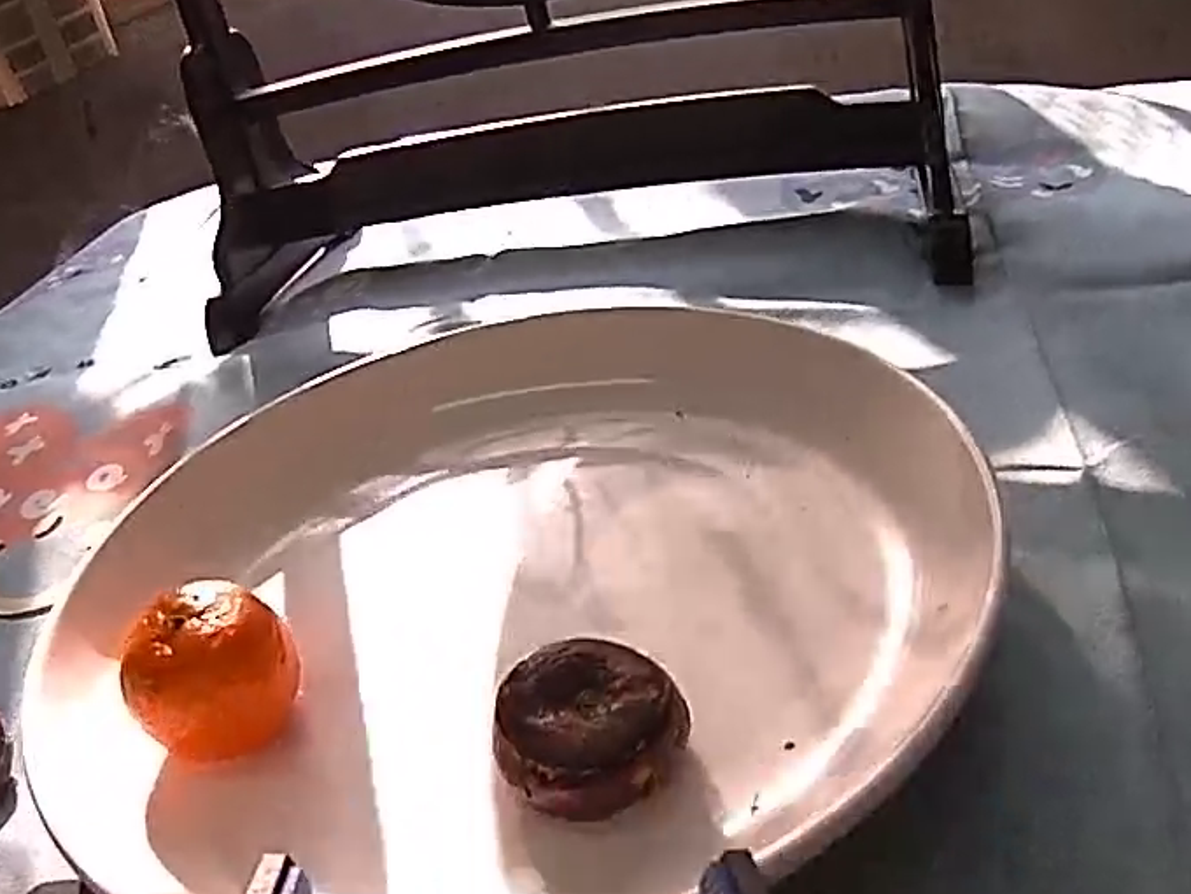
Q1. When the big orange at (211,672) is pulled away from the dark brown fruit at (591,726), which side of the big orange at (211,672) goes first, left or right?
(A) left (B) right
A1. (A) left

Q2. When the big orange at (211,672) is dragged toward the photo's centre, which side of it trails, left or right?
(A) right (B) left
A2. (B) left

